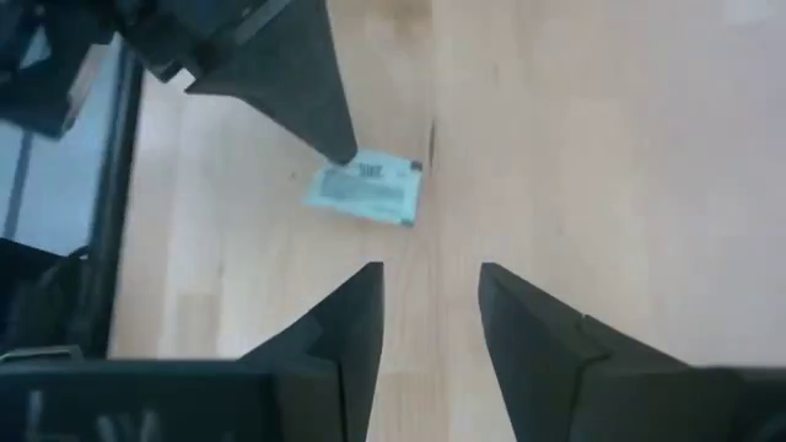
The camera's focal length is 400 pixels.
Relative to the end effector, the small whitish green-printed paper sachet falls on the left.
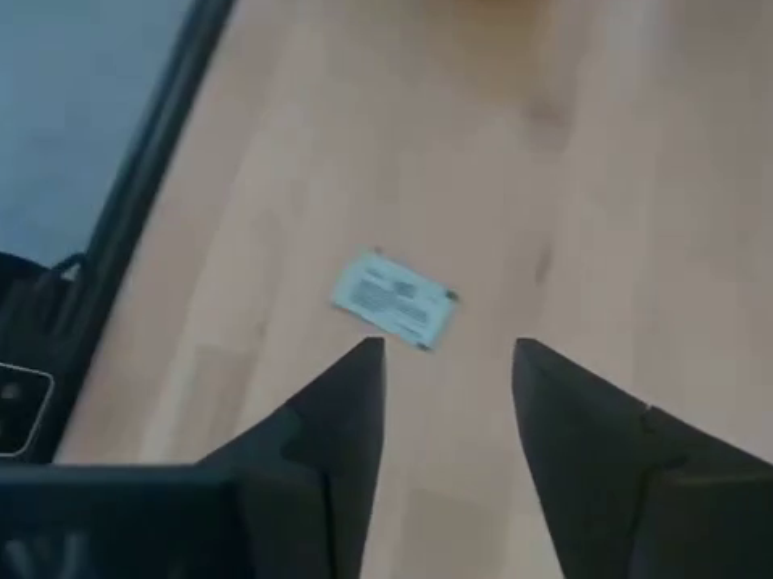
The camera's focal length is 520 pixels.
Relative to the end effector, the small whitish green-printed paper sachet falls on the left.
